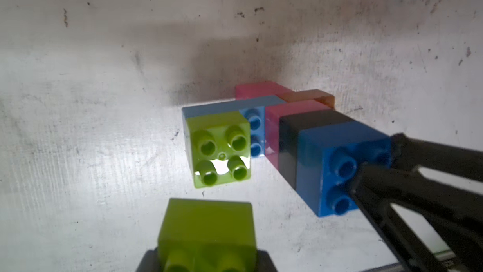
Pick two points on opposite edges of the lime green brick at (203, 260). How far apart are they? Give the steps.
Real size ≈ 3.1 cm
Opposite edges: (159, 258), (254, 264)
Size in pixels = √((254 - 159)² + (264 - 258)²) = 95 px
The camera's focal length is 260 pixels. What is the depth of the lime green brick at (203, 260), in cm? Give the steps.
Depth = focal length × real size / size in pixels = 260 × 3.1 / 95 = 8.5 cm
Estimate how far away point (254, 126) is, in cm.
15.7
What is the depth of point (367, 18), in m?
0.21
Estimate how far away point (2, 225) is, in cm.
20.1
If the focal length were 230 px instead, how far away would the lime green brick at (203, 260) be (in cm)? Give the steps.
Depth = focal length × real size / size in pixels = 230 × 3.1 / 95 = 7.5 cm
